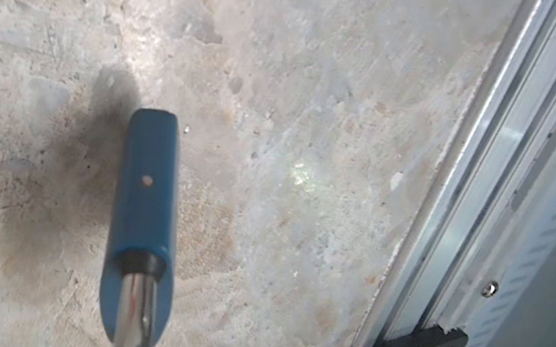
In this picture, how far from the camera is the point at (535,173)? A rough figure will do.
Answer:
about 28 cm
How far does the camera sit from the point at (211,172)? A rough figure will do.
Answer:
about 15 cm
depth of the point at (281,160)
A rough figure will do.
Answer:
about 17 cm
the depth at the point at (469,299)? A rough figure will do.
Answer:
about 33 cm
